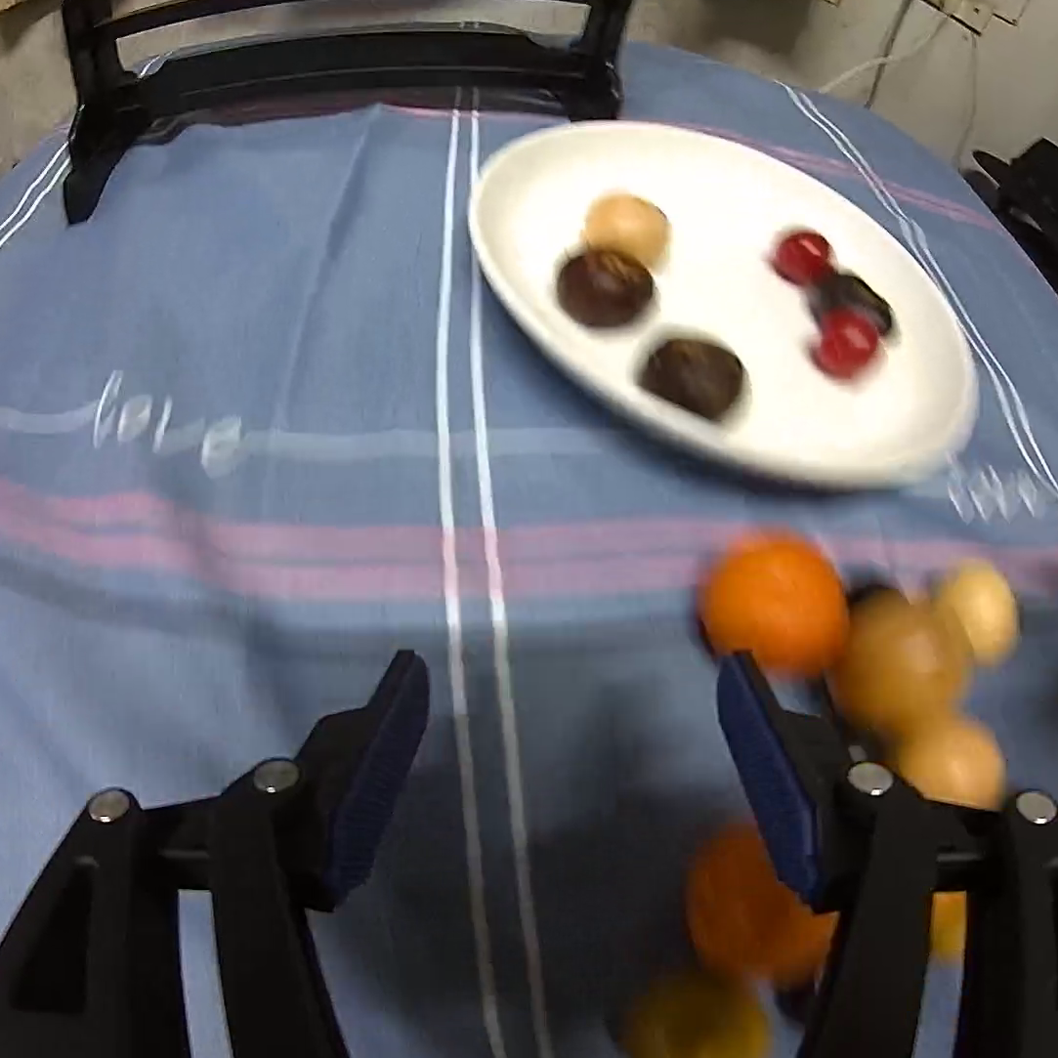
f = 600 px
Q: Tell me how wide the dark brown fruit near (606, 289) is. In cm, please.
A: 3.9cm.
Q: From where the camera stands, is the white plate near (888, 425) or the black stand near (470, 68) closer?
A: The white plate.
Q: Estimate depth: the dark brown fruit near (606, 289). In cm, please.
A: 22.4cm.
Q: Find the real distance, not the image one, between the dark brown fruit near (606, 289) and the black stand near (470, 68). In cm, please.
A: 22.8cm.
